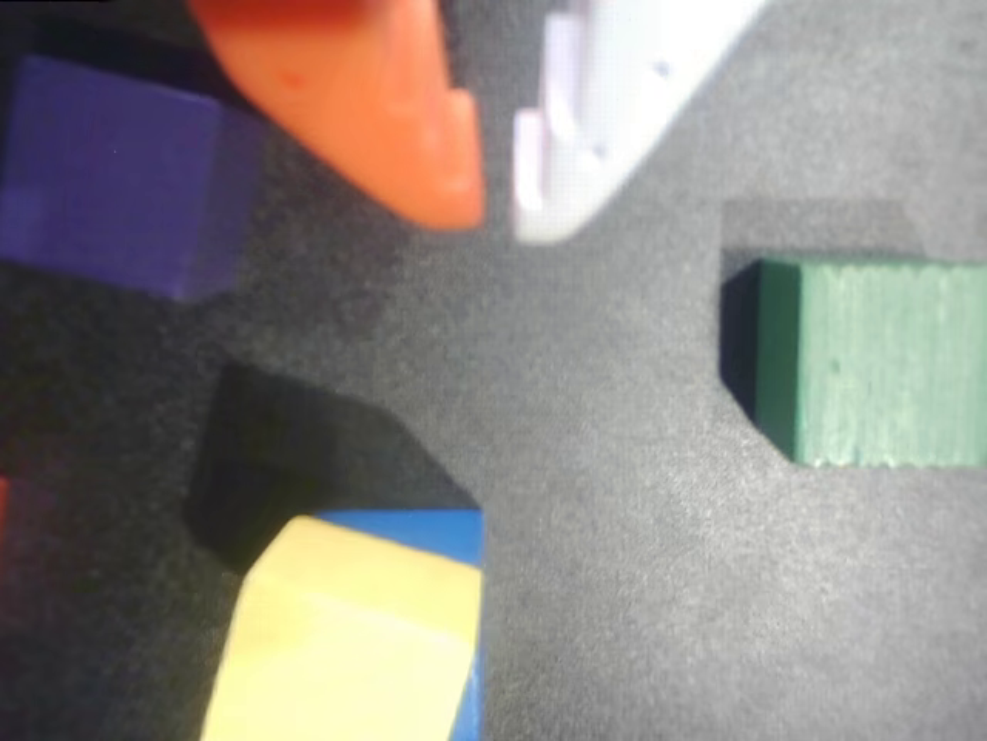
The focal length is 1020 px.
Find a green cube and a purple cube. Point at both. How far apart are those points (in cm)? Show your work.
Green cube: at (872, 346), depth ≈ 12.5 cm
Purple cube: at (131, 176), depth ≈ 12.4 cm
Difference across the image ≈ 9.5 cm
Depth difference = 12.5 − 12.4 = 0.1 cm
Distance = √(difference across the image² + depth difference²) = √(9.5² + 0.1²) = 9.5 cm
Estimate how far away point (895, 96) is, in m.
0.141
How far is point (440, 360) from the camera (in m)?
0.144
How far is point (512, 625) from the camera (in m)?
0.151
